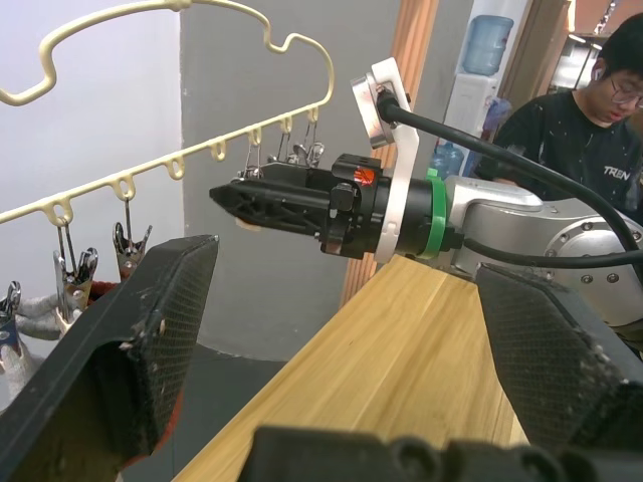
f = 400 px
Prompt: Tell me the distance from the camera to the spot at (362,224).
Response: 8.9 in

Prompt: Compare the depth of the spot at (631,264) and the person located at (584,121); which is closer to the camera?
Response: the spot at (631,264)

Prompt: farther from camera: the spot at (369,309) than the spot at (519,311)? (Y/N)
Response: Y

Prompt: Of the spot at (459,199) and the spot at (122,457), which has the smaller depth?
Response: the spot at (122,457)

Prompt: In this image, is the spot at (235,431) over 10 in away from the camera? (Y/N)
Response: Y

